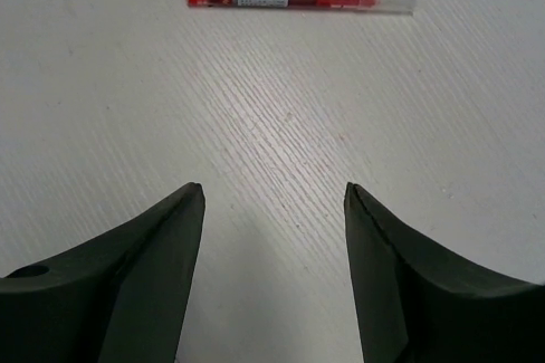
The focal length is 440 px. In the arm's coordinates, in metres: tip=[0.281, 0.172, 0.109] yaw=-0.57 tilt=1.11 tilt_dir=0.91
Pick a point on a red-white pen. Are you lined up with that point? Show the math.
Red-white pen: at (379, 0)
Spot straight below the gripper: (250, 212)
Gap right in the image ≈ 0.076 m
Gap up in the image ≈ 0.130 m
Image right, in the arm's axes = (cos(yaw), sin(yaw)) = (cos(-0.57), sin(-0.57)) = (0.842, -0.540)
Image up, in the arm's axes = (-sin(yaw), cos(yaw)) = (0.540, 0.842)
Move = gap right × image right + gap up × image up = 0.076 × (0.842, -0.540) + 0.130 × (0.540, 0.842) = (0.134, 0.068) m
Goal = tip + move = (0.281, 0.172) + (0.134, 0.068) = (0.415, 0.240) m
Distance to move = √(0.134² + 0.068²) = 0.150 m
Lined up (within 0.02 m)? 0.150 ≥ 0.02, so no
